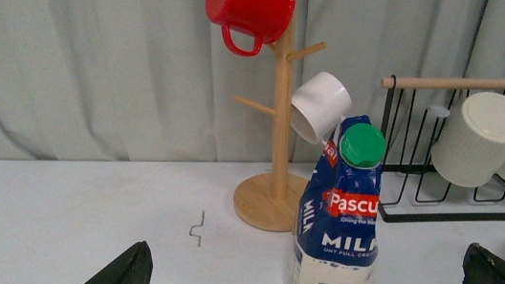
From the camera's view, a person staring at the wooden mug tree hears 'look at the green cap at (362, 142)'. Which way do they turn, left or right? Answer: Right.
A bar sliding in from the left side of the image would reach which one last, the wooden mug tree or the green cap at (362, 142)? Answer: The green cap.
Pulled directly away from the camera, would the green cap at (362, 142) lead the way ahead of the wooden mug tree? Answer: No.
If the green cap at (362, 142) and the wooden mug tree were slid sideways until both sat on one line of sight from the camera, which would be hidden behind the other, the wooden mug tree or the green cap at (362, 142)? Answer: The wooden mug tree.
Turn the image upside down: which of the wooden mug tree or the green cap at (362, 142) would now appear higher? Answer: The wooden mug tree.
